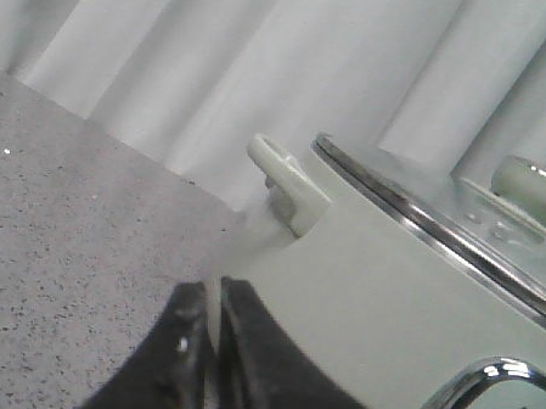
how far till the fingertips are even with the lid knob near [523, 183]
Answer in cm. Approximately 21.8 centimetres.
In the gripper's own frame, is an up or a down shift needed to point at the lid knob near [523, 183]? Down.
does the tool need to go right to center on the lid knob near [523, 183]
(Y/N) Y
